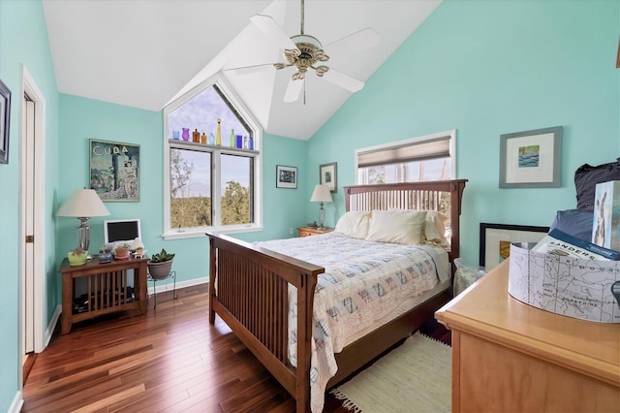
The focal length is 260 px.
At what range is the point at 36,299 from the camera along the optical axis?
2125 millimetres

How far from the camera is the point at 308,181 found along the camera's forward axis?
5039 millimetres

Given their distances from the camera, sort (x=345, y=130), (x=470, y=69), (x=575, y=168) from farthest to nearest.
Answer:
(x=345, y=130) → (x=470, y=69) → (x=575, y=168)

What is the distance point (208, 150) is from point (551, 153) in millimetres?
4068

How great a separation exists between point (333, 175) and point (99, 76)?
10.7 ft

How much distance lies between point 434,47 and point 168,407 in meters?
4.24

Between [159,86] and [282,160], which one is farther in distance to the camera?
[282,160]

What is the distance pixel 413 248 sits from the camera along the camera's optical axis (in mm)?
2535

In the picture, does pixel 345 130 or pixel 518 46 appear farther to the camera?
pixel 345 130

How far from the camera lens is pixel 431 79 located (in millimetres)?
3217

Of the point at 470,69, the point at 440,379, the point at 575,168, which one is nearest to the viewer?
the point at 440,379

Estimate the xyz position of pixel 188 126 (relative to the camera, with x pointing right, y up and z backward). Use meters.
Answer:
(-1.77, 1.17, -3.83)

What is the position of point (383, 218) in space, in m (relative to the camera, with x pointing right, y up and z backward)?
(0.85, -0.14, -3.05)

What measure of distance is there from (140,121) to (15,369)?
2748 millimetres

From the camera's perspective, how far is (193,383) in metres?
1.78

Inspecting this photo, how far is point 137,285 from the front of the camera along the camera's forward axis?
2.80 metres

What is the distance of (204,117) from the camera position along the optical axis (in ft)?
13.1

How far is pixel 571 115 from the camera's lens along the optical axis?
7.54 ft

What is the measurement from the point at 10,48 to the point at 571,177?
4055mm

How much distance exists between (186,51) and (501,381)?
3.58 m

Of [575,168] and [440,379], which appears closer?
[440,379]

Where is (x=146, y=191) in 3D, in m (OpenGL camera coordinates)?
(-2.09, 0.19, -3.37)

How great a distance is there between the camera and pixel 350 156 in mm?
4223
